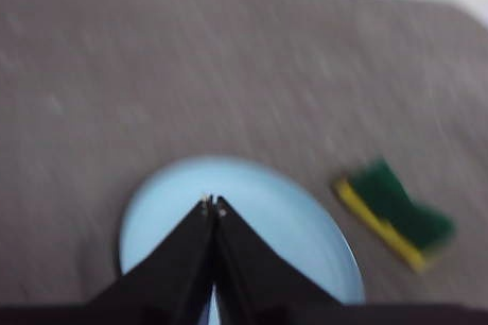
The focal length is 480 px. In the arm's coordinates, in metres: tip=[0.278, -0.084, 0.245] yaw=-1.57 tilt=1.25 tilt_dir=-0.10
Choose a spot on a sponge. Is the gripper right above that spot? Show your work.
Sponge: pixel (395, 212)
Going straight down, the gripper lands: below the image
Error right in the image: about 0.254 m
Error up in the image: about 0.227 m
Image right, in the arm's axes = (cos(yaw), sin(yaw)) = (cos(-1.57), sin(-1.57)) = (0.001, -1.000)
Image up, in the arm's axes = (-sin(yaw), cos(yaw)) = (1.000, 0.001)
Move = error right * image right + error up * image up = 0.254 * (0.001, -1.000) + 0.227 * (1.000, 0.001) = (0.227, -0.254) m
Target = tip + move = (0.278, -0.084) + (0.227, -0.254) = (0.505, -0.338) m
Length of the move = sqrt(0.227^2 + (-0.254)^2) = 0.341 m
Lined up (within 0.02 m)? 0.341 >= 0.02, so no
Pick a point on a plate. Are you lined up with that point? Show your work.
Plate: pixel (291, 226)
Going straight down, the gripper lands: below the image
Error right in the image: about 0.142 m
Error up in the image: about 0.193 m
Image right, in the arm's axes = (cos(yaw), sin(yaw)) = (cos(-1.57), sin(-1.57)) = (0.001, -1.000)
Image up, in the arm's axes = (-sin(yaw), cos(yaw)) = (1.000, 0.001)
Move = error right * image right + error up * image up = 0.142 * (0.001, -1.000) + 0.193 * (1.000, 0.001) = (0.193, -0.142) m
Target = tip + move = (0.278, -0.084) + (0.193, -0.142) = (0.471, -0.226) m
Length of the move = sqrt(0.193^2 + (-0.142)^2) = 0.240 m
Lined up (within 0.02 m)? 0.240 >= 0.02, so no
